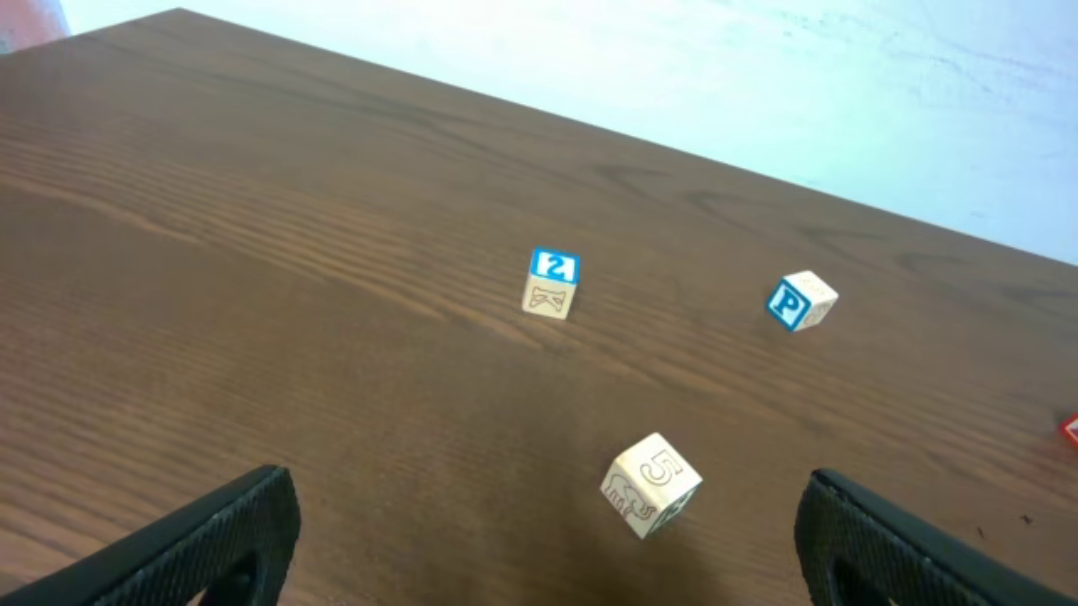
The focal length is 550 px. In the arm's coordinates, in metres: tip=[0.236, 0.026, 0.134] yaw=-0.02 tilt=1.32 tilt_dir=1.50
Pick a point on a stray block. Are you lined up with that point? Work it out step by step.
Stray block: pixel (551, 283)
Going straight down, the gripper lands: below the image
Error right in the image ~ 0.028 m
Error up in the image ~ 0.208 m
Image right, in the arm's axes = (cos(yaw), sin(yaw)) = (cos(-0.02), sin(-0.02)) = (1.000, -0.020)
Image up, in the arm's axes = (-sin(yaw), cos(yaw)) = (0.020, 1.000)
Move = error right * image right + error up * image up = 0.028 * (1.000, -0.020) + 0.208 * (0.020, 1.000) = (0.032, 0.207) m
Goal = tip + move = (0.236, 0.026) + (0.032, 0.207) = (0.268, 0.233) m
Length of the move = sqrt(0.032**2 + 0.207**2) = 0.209 m
Lined up (within 0.02 m)? 0.209 >= 0.02, so no
